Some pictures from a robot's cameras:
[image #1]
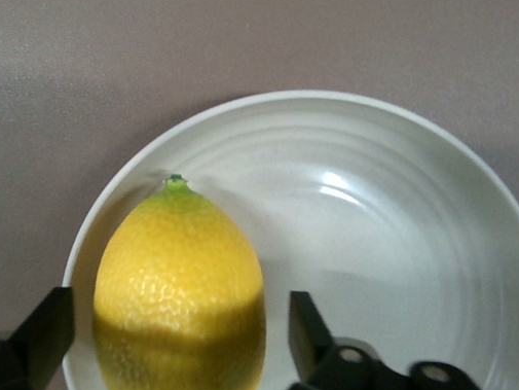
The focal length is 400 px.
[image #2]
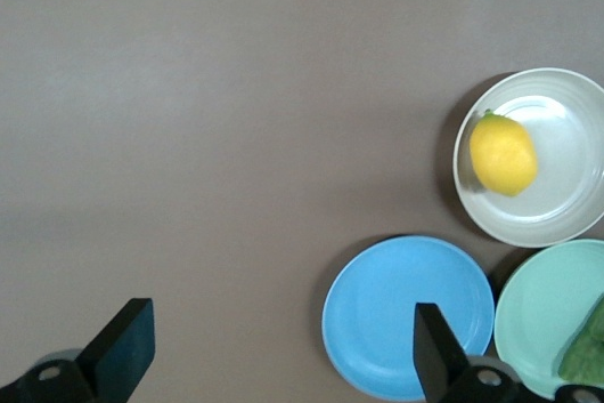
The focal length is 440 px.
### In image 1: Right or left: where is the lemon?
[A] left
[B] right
[A]

